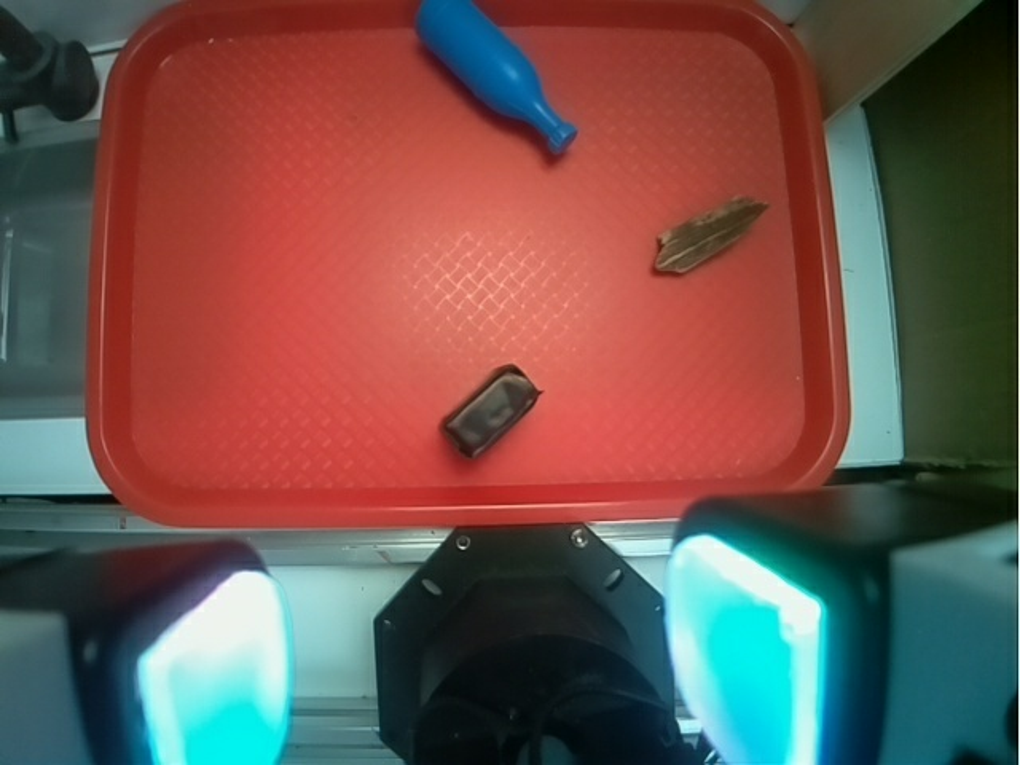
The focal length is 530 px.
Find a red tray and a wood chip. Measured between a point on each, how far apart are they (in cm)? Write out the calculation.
Red tray: pixel (464, 499), depth ≈ 27.3 cm
Wood chip: pixel (710, 238), depth ≈ 28.3 cm
Offset in the image plane ≈ 19.3 cm
Depth offset = 28.3 - 27.3 = 1.0 cm
Total distance = √(offset in the image plane² + depth offset²) = √(19.3² + 1.0²) = 19.3 cm
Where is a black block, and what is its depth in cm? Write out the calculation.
Location: (490, 408)
Edge pixels: (454, 446), (526, 378)
Size in the image = √((526 - 454)² + (446 - 378)²) = 99 px
Physical size ≈ 4.5 cm
Distance from the camera = focal length × physical size / size in the image = 530 × 4.5 / 99 = 24.1 cm
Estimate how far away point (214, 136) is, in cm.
28.8
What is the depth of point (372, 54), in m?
0.29
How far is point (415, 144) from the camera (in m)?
0.29
